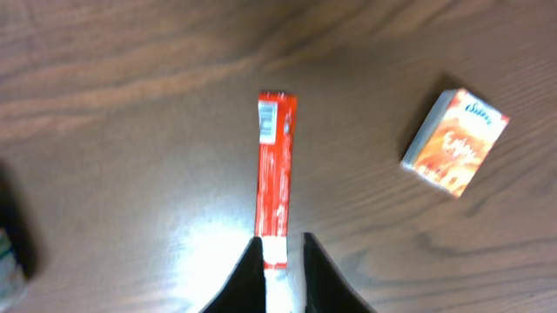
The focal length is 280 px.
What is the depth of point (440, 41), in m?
0.244
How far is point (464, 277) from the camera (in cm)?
27.0
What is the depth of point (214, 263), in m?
0.256
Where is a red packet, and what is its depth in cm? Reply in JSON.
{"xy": [277, 104], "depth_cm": 23.9}
